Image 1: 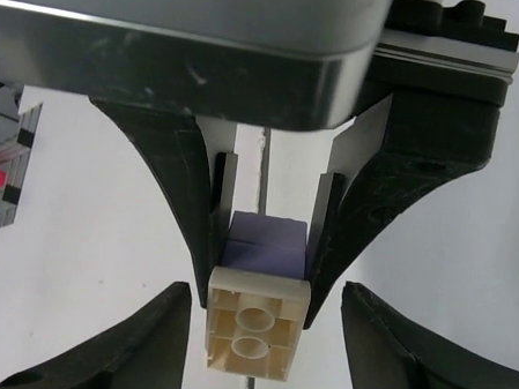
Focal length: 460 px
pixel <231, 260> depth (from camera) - 0.166 meters
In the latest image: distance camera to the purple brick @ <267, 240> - 0.180 meters
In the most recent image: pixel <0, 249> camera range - 0.762 meters
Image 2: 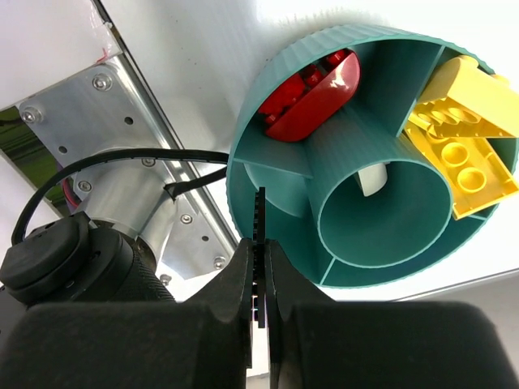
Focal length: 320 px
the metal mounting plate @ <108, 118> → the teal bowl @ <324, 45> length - 0.148 meters
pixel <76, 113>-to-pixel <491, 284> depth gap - 0.171 meters
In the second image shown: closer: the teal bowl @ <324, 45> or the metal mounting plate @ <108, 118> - the teal bowl
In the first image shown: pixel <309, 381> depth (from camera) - 0.355 meters
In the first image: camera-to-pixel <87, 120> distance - 0.726 meters
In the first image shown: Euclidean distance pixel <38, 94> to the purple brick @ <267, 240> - 0.843 meters
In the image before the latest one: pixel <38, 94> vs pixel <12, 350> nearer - pixel <12, 350>
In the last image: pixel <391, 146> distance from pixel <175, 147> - 0.171 meters
